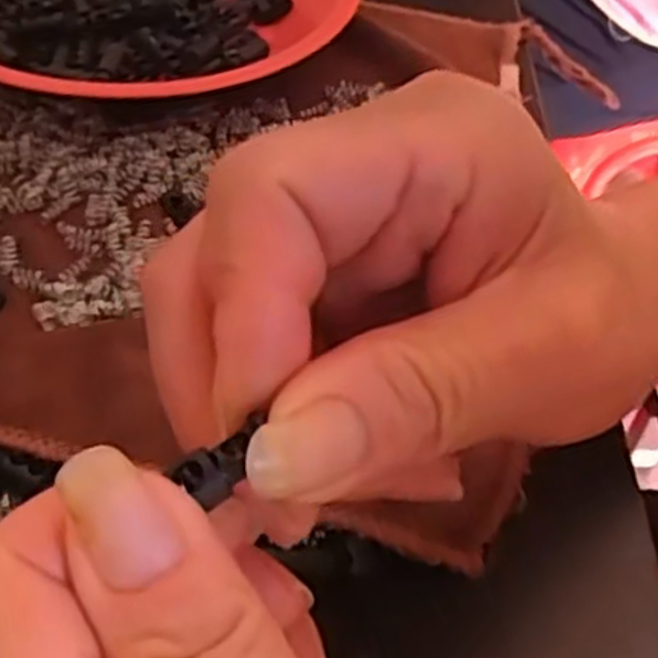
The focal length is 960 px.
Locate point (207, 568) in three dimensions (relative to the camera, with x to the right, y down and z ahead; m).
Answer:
(-0.018, 0.034, 0.141)

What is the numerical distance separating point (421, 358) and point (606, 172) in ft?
2.895

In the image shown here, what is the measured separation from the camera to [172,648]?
0.135 metres

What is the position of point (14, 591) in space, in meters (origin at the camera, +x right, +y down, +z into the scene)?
(-0.044, 0.037, 0.136)

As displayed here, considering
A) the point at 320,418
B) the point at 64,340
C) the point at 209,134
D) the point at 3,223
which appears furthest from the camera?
the point at 209,134

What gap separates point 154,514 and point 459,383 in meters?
0.053

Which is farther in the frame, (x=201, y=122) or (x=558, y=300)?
(x=201, y=122)

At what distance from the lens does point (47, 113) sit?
1.184 ft

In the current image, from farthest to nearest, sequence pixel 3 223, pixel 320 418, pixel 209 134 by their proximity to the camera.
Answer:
1. pixel 209 134
2. pixel 3 223
3. pixel 320 418

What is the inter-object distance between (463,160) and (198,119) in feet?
0.738

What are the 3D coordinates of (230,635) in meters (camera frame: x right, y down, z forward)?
(-0.014, 0.042, 0.136)

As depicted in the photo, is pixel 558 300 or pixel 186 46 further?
pixel 186 46

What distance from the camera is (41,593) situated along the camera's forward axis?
0.452 ft

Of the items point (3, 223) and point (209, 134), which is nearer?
point (3, 223)

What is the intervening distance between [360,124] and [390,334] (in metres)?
0.036

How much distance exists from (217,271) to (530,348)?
0.054 meters

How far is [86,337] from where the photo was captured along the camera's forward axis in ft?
0.933

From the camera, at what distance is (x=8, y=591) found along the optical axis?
136 mm

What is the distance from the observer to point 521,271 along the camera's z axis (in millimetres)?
174

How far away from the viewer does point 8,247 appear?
315 millimetres

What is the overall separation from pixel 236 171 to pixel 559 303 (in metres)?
0.060

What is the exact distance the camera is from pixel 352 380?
0.157 meters

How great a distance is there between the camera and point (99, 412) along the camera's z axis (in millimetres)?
268
